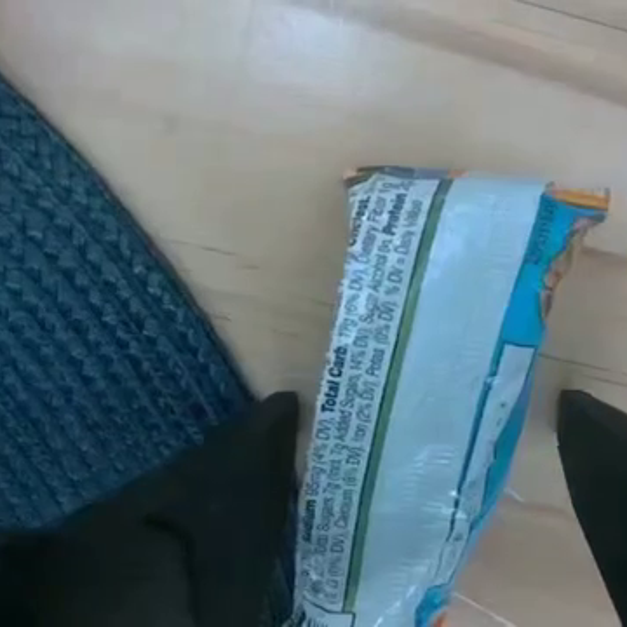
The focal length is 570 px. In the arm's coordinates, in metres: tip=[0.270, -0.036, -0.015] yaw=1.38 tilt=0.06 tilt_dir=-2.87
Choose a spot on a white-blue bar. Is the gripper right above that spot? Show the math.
White-blue bar: at (434, 384)
Spot straight below the gripper: (427, 414)
Offset right in the picture ≈ 0.000 m
Offset up in the picture ≈ 0.015 m
Picture right, in the arm's axes = (cos(yaw), sin(yaw)) = (cos(1.38), sin(1.38)) = (0.190, 0.982)
Picture up, in the arm's axes = (-sin(yaw), cos(yaw)) = (-0.982, 0.190)
Move = offset right × picture right + offset up × picture up = 0.000 × (0.190, 0.982) + 0.015 × (-0.982, 0.190) = (-0.015, 0.003) m
Goal = tip + move = (0.270, -0.036) + (-0.015, 0.003) = (0.255, -0.033) m
Distance to move = √((-0.015)² + 0.003²) = 0.015 m
Lined up (within 0.02 m)? 0.015 < 0.02, so yes
